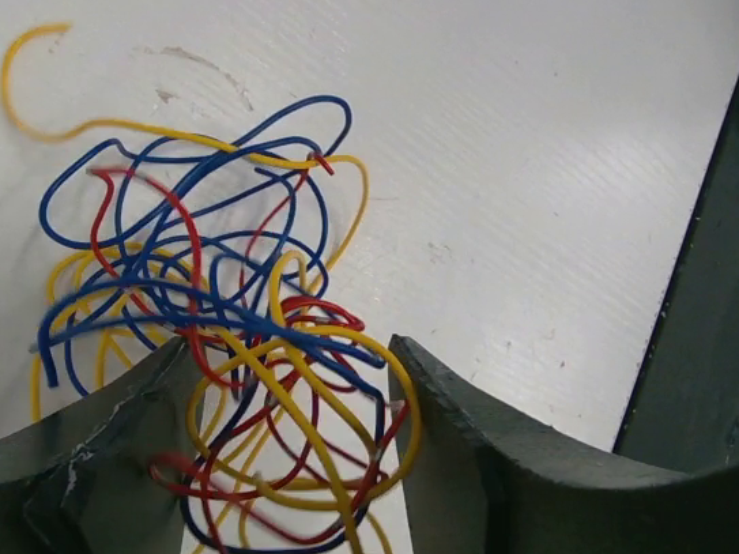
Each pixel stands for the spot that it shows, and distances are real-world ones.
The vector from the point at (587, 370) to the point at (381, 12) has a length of 0.17 m.
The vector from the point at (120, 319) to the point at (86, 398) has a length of 0.09 m.
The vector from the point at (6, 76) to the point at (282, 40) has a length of 0.09 m.
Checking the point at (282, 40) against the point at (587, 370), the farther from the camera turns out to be the point at (587, 370).
